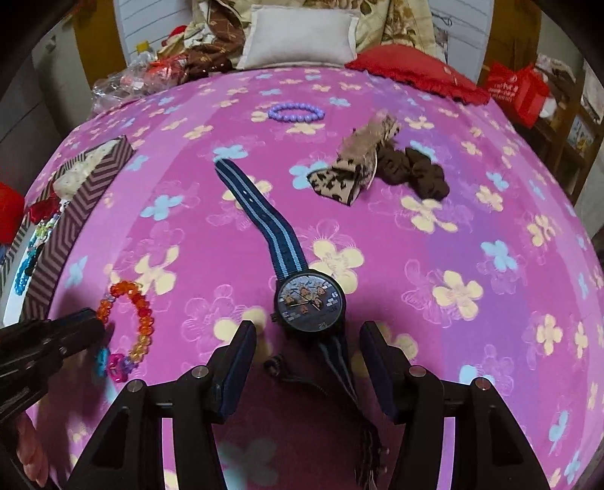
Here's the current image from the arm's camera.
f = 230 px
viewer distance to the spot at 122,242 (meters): 0.165
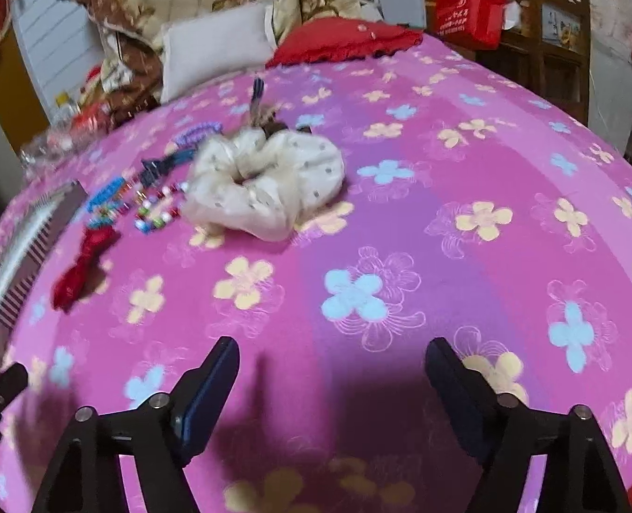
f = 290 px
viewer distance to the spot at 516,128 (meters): 0.262
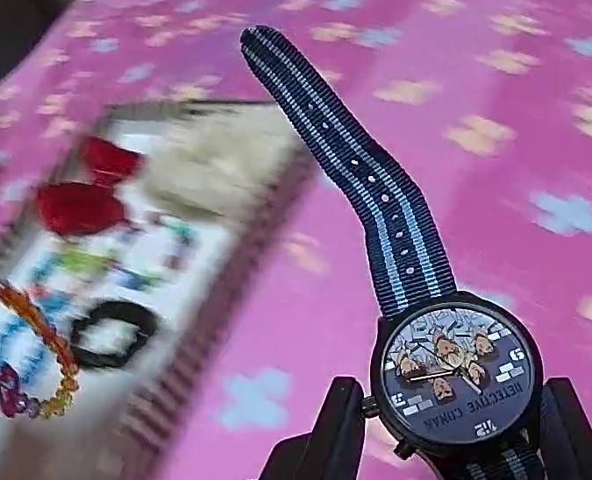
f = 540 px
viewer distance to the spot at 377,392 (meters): 0.114
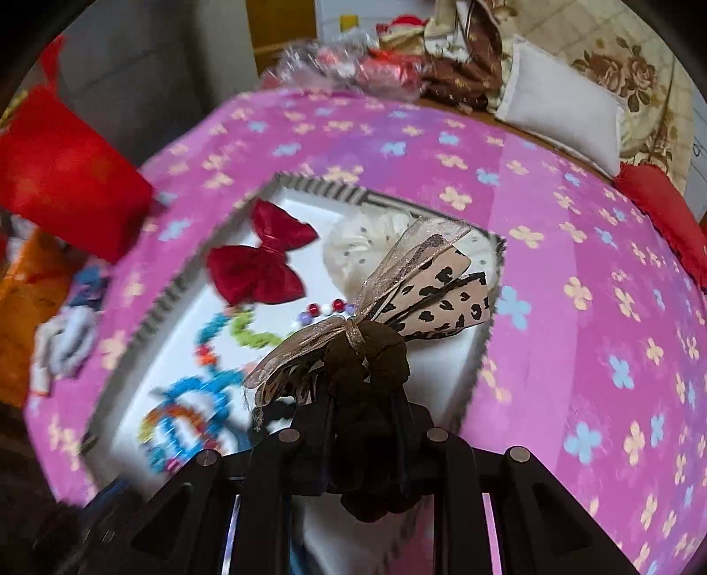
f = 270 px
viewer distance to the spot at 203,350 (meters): 0.186
